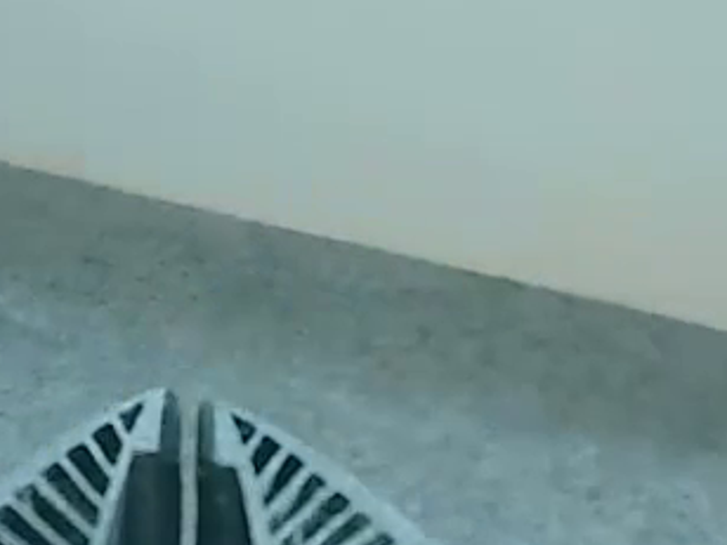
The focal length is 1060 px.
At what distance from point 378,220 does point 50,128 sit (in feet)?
0.547

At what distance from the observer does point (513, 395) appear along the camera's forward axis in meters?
0.453

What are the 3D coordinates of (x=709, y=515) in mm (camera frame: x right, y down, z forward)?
(128, 91, 419)

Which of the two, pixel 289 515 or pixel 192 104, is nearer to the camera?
pixel 289 515

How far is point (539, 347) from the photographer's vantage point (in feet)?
1.604

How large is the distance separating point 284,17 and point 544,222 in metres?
0.158

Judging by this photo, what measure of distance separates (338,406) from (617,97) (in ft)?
0.627

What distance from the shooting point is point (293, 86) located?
48.8 centimetres

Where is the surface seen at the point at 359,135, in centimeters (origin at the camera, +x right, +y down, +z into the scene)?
(-0.2, -6.5, 50.0)

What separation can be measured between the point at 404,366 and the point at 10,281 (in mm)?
169

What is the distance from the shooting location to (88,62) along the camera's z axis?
0.486 metres

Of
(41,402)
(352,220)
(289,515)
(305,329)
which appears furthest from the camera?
(352,220)

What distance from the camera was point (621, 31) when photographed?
0.469 m

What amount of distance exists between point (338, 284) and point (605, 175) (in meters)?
0.133

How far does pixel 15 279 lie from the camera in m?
0.437

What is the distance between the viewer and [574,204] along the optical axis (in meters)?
0.513

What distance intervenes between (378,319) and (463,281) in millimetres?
63

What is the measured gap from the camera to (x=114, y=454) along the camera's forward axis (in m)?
0.120

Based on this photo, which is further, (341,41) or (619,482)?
(341,41)

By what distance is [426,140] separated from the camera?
1.639ft

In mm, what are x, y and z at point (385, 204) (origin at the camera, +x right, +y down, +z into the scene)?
(11, -33, 518)

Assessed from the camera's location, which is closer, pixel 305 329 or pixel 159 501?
pixel 159 501

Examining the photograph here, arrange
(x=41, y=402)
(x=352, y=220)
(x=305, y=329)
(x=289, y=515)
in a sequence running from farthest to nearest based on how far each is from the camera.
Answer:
(x=352, y=220), (x=305, y=329), (x=41, y=402), (x=289, y=515)
